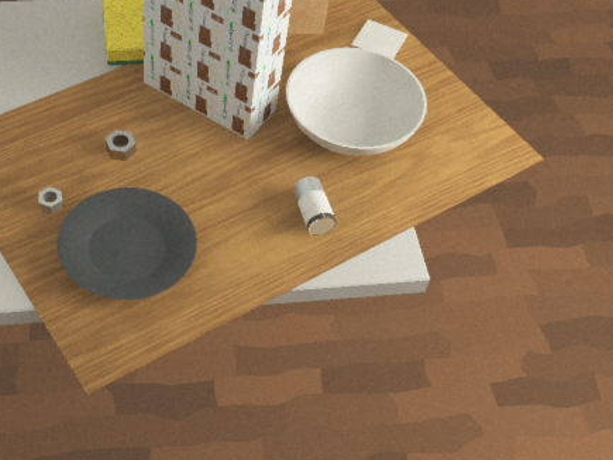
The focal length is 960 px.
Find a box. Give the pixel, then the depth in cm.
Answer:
[214,24], 108.1 cm

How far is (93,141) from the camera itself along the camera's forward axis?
1.153 m

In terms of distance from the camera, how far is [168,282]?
3.364 feet

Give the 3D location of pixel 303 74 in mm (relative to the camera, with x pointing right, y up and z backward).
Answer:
(-4, 195, -1213)

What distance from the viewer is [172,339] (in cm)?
100.1

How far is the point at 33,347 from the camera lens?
1.700m

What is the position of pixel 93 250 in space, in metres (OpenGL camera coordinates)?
(-0.237, -0.023, -1.052)

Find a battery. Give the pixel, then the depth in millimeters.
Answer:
(314, 206), 1093 millimeters

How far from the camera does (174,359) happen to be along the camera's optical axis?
1726 mm

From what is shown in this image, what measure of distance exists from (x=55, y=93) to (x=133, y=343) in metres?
0.379

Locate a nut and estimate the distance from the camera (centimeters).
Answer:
(50,195), 108.8 centimeters

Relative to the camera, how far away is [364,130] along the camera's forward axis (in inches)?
47.76

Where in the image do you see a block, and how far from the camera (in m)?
(309, 0), 1.270 m

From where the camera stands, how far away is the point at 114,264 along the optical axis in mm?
1044

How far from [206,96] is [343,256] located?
0.264m

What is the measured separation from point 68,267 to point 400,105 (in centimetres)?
47.0

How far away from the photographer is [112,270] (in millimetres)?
1039
